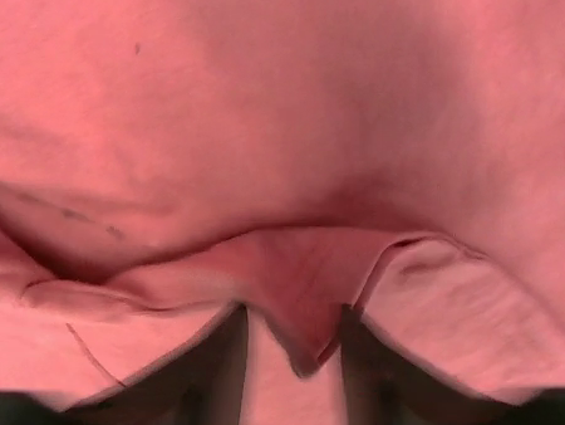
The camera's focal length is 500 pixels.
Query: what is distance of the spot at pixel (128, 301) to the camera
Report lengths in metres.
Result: Roughly 0.167 metres from the viewpoint.
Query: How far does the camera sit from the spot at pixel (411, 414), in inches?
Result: Estimated at 2.4 inches.
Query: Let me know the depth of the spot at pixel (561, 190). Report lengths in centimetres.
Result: Depth: 17.0 centimetres.
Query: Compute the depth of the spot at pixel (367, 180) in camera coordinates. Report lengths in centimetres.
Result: It's about 16.4 centimetres away.
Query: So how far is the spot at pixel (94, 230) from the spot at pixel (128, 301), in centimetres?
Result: It comes to 2.6 centimetres.
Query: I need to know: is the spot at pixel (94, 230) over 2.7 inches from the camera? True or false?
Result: True.
